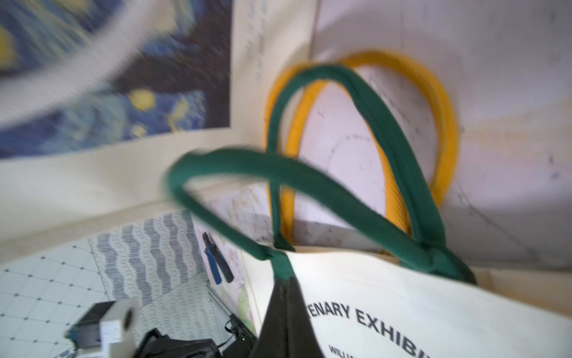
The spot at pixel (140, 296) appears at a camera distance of 0.62m.
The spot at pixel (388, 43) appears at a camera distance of 0.14m.
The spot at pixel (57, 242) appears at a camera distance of 0.13m.
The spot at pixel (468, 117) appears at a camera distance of 0.12m.
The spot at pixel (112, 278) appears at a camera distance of 0.58m.
